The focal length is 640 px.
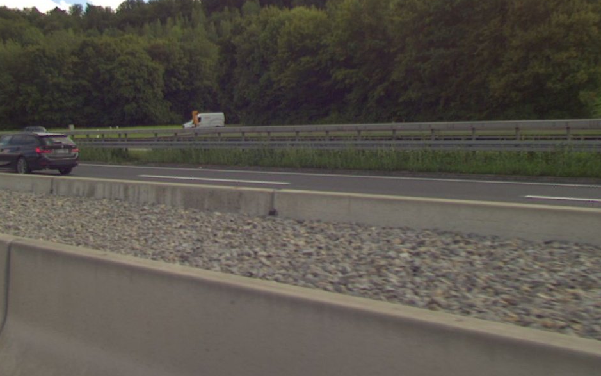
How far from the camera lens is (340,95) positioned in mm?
62900

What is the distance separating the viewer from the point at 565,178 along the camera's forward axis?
702 inches

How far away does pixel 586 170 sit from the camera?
698 inches

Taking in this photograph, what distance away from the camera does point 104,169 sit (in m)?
19.0

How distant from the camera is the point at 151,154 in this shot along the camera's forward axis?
2795cm

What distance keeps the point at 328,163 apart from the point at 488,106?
967 inches

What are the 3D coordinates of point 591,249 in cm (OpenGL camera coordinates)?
(173, -34, -411)

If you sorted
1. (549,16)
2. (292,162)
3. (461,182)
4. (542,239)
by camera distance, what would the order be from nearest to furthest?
(542,239) < (461,182) < (292,162) < (549,16)

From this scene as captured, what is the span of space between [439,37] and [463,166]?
2607 centimetres

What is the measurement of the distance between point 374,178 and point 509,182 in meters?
3.94

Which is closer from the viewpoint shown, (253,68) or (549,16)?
(549,16)

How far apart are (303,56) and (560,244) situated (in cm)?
5610

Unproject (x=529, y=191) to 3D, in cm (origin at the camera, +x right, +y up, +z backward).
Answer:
(510, -5, -1510)

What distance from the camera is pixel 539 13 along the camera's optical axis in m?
38.8

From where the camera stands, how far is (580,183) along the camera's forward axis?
17.7 metres

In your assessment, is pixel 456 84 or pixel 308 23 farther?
pixel 308 23

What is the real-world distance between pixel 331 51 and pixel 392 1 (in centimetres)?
634

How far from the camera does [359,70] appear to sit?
53753 mm

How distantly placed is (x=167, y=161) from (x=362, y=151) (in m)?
9.38

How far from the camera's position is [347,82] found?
52.8m

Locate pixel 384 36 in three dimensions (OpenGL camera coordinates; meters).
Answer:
(6.95, 12.34, -53.38)

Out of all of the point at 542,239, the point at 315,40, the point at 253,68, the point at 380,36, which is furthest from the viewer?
the point at 253,68

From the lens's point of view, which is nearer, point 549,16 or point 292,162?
point 292,162
